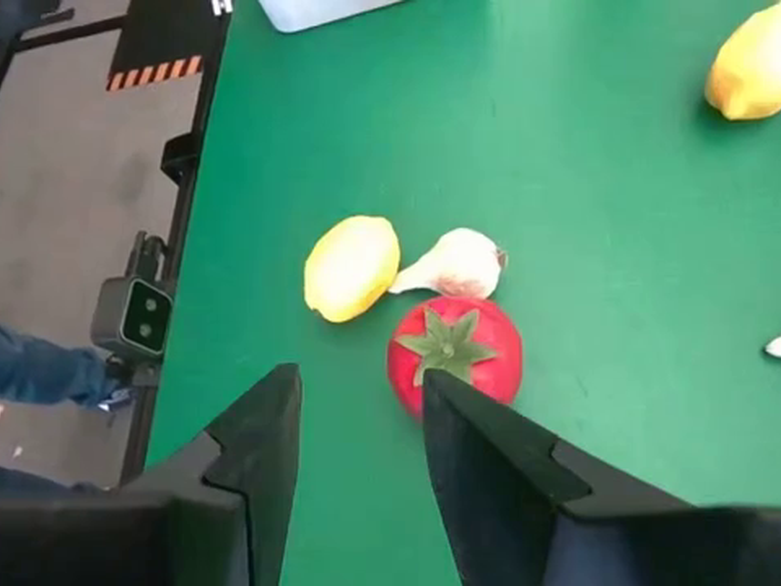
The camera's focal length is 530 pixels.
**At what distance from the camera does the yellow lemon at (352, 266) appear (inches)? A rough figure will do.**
12 inches

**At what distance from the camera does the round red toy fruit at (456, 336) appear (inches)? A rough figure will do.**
10 inches

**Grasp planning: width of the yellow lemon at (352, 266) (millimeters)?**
66 millimeters

